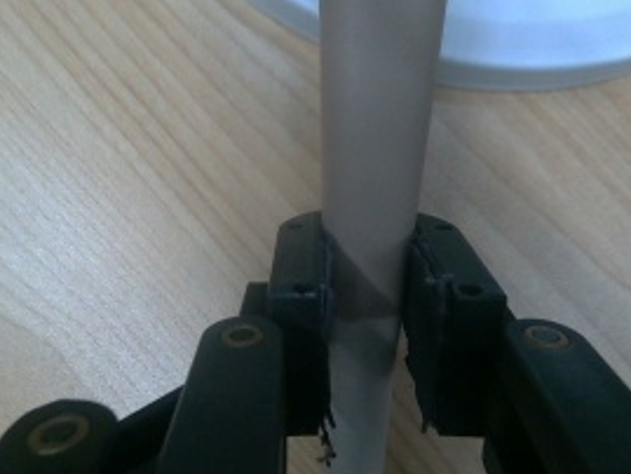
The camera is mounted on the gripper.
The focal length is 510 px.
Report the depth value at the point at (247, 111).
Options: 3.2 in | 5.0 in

5.0 in

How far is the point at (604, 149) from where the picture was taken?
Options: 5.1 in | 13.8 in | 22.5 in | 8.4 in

5.1 in

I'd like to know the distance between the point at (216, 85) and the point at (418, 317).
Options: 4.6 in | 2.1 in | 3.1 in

3.1 in

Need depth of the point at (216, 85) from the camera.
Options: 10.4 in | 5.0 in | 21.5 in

5.0 in

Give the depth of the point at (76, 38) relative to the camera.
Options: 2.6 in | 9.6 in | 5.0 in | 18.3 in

5.0 in

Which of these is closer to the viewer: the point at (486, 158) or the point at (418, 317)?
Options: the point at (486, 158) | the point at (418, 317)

the point at (418, 317)

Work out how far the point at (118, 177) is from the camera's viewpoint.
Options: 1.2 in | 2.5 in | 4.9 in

4.9 in

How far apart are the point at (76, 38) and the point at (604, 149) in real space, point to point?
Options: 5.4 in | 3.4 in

5.4 in

